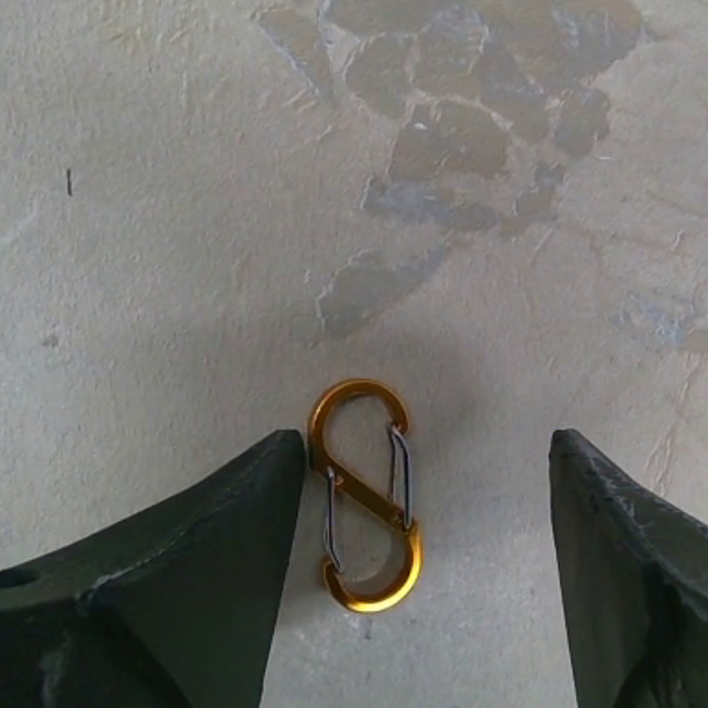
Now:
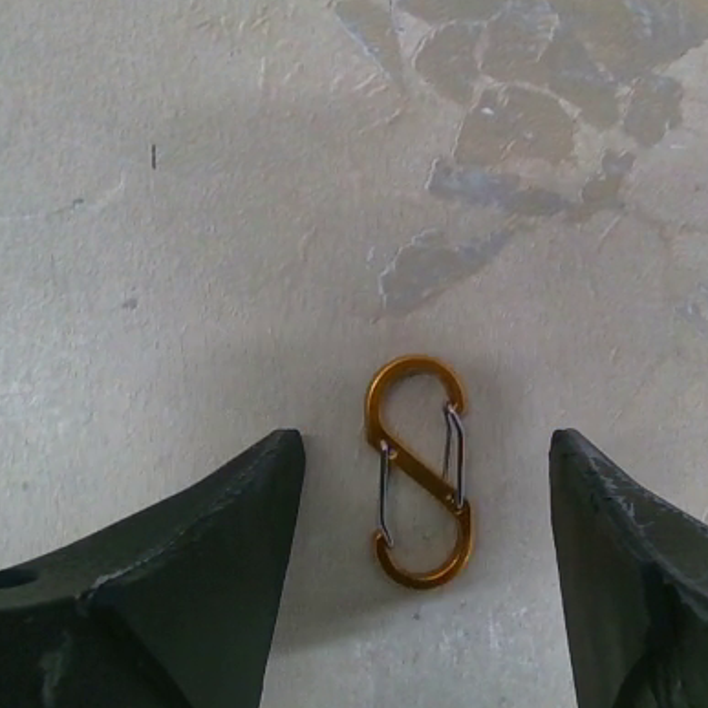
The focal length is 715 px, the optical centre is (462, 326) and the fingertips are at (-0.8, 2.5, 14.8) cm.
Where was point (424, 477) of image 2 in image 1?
[371, 500]
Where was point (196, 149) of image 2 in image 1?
[116, 172]
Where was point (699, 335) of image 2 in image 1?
[630, 342]
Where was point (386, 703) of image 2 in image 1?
out of view
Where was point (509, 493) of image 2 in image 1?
[454, 507]
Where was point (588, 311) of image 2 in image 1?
[524, 324]
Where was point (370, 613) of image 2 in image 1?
[321, 638]
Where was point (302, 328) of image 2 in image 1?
[239, 356]
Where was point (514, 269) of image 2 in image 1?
[452, 286]
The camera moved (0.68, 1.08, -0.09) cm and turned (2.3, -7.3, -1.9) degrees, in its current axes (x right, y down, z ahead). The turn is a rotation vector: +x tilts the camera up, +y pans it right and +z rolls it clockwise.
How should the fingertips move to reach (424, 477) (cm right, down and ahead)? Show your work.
Match in image 1: (371, 500)
Lens distortion: small
Without the rotation = (371, 500) rotated by (-2.3, 7.3, 1.9) degrees = (456, 527)
Parallax in y = 527 − 477 = 50 px
Pixels from centre = 527 − 326 = 201 px
Depth = (focal length × move down − pixels from centre × move ahead) / parallax = (715 × 1.08 − 201 × (-0.09)) / 50 = (772.2 − (-18.09)) / 50 = 790.29 / 50 = 15.8 cm
Right of the camera = (x − centre x) × depth / focal length = (424 − 462) × 15.8 / 715 = -0.8 cm
Down from the camera = (y − centre y) × depth / focal length = (477 − 326) × 15.8 / 715 = 3.3 cm
From the fingertips = (right, down, depth) − fingertips = (-0.8, 3.3, 15.8) − (-0.8, 2.5, 14.8) = (0.0, 0.8, 1.0) cm
Between the fingers? maybe
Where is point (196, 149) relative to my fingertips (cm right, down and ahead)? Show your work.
Match in image 1: (116, 172)
Lens distortion: small
Without the rotation = (116, 172) rotated by (-2.3, 7.3, 1.9) degrees = (229, 199)
Parallax in y = 199 − 149 = 50 px
Pixels from centre = 199 − 326 = -127 px
Depth = (focal length × move down − pixels from centre × move ahead) / parallax = (715 × 1.08 − (-127) × (-0.09)) / 50 = (772.2 − 11.43) / 50 = 760.77 / 50 = 15.2 cm
Right of the camera = (x − centre x) × depth / focal length = (196 − 462) × 15.2 / 715 = -5.7 cm
Down from the camera = (y − centre y) × depth / focal length = (149 − 326) × 15.2 / 715 = -3.8 cm
From the fingertips = (right, down, depth) − fingertips = (-5.7, -3.8, 15.2) − (-0.8, 2.5, 14.8) = (-4.9, -6.3, 0.4) cm
Between the fingers? no
